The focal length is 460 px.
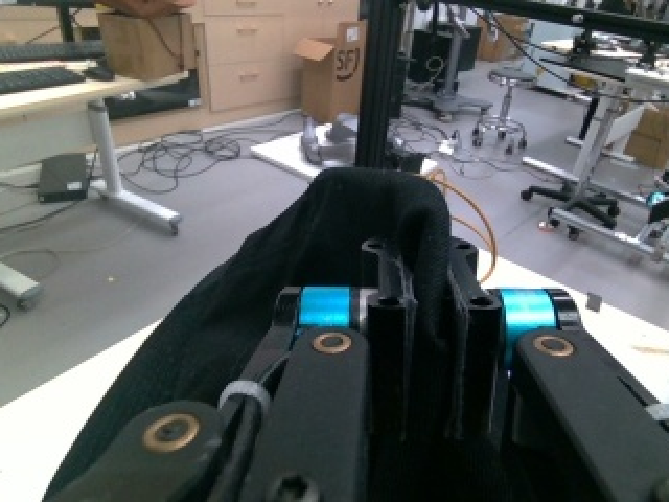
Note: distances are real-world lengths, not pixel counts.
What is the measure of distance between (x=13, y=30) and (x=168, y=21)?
1.034 m

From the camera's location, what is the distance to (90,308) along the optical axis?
5.036 ft

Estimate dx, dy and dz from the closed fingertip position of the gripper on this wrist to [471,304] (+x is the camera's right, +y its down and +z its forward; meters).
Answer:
(0.006, 0.003, -0.030)

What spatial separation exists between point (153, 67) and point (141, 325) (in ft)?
2.714

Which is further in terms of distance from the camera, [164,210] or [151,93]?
[151,93]

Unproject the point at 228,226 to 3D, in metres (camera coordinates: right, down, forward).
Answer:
(-0.446, -0.102, 1.984)

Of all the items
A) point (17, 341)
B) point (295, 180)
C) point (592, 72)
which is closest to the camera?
point (17, 341)

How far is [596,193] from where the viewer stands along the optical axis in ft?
7.806

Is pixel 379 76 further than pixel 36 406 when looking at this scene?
Yes

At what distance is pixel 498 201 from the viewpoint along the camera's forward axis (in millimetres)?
2355

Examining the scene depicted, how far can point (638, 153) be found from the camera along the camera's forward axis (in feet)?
9.873

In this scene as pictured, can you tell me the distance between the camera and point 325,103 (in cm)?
303.0

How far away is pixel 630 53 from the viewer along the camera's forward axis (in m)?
1.940

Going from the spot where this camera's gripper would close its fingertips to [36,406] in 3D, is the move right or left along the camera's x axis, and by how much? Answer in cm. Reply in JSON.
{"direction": "left", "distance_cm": 32.9}

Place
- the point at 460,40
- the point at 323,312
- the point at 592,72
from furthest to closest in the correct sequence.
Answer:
1. the point at 460,40
2. the point at 592,72
3. the point at 323,312

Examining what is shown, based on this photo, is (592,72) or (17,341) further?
(592,72)

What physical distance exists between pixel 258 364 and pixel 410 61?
4107 mm

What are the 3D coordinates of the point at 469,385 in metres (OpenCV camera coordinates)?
(0.025, 0.025, 0.083)

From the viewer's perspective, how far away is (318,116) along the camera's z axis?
3120 mm

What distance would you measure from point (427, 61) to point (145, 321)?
10.428 feet

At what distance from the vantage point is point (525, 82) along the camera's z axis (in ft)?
9.678

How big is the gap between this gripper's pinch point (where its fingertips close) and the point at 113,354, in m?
0.555

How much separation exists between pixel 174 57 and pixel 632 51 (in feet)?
6.358

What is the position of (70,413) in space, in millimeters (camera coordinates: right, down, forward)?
(-273, 168, 492)

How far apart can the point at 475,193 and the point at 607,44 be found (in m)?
0.913

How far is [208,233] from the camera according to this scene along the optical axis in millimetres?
1934

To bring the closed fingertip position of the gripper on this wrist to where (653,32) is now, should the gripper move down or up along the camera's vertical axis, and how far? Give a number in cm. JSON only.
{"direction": "up", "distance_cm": 47.3}
